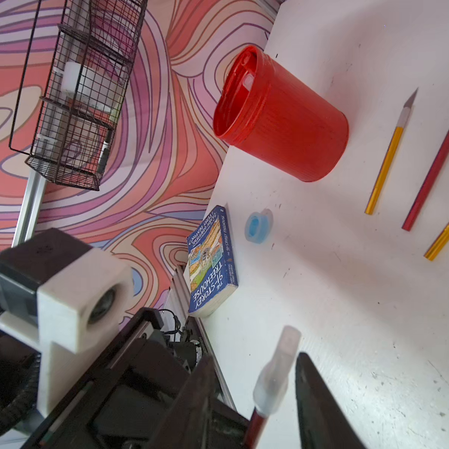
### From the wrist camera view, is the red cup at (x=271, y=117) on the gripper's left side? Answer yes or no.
No.

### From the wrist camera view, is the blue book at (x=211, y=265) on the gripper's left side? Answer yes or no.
Yes.

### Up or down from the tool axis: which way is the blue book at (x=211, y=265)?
down

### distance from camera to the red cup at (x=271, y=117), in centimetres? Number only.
28.0

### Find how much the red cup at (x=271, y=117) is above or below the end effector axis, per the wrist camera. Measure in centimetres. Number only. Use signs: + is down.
-6.2

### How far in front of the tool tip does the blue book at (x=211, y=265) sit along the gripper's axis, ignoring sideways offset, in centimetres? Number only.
37.1

